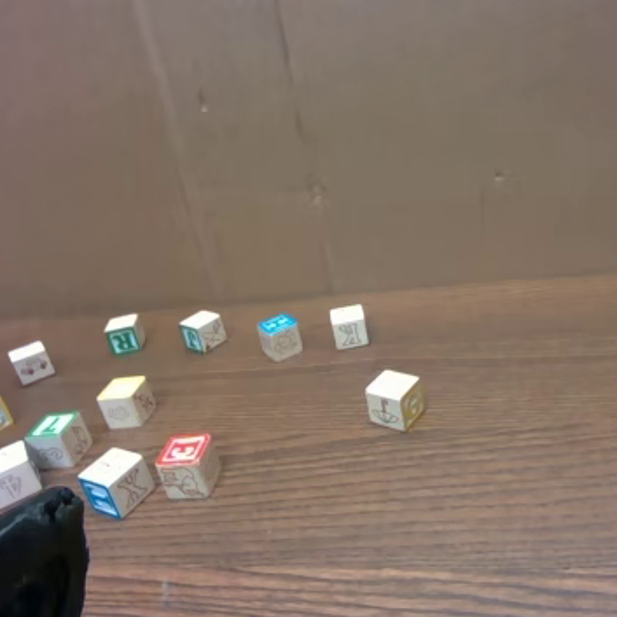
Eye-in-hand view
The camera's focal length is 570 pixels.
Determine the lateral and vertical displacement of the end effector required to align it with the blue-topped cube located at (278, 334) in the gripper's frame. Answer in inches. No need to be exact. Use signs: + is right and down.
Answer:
[-4, 6]
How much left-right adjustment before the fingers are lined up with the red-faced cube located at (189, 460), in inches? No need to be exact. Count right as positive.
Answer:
-5
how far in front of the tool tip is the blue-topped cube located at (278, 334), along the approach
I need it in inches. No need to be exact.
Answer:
15
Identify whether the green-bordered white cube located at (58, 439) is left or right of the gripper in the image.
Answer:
left
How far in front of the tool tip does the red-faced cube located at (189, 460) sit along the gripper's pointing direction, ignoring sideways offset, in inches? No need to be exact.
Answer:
9
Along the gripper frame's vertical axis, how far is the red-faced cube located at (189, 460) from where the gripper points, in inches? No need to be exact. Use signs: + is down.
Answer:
7
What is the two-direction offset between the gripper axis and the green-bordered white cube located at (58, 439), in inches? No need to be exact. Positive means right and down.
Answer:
[-9, 7]
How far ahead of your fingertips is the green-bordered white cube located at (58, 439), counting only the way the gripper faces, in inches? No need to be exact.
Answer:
11
